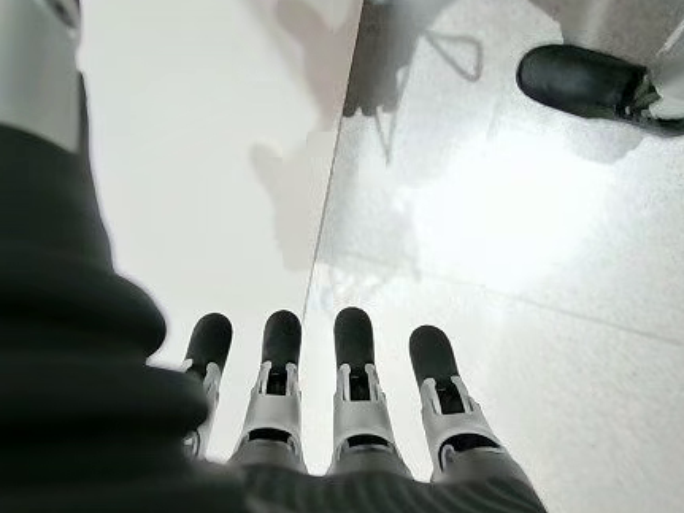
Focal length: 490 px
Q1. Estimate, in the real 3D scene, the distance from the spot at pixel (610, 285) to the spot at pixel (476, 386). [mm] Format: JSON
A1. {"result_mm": 189}

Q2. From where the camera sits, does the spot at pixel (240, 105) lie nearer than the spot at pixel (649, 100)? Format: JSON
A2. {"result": true}

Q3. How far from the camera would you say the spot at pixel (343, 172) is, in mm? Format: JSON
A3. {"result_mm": 612}

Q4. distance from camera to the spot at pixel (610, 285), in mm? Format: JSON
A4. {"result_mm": 589}

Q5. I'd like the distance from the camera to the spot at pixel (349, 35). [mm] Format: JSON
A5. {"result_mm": 474}

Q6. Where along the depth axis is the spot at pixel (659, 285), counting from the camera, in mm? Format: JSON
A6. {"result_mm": 580}

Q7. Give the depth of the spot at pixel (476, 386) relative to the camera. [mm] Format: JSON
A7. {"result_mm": 640}

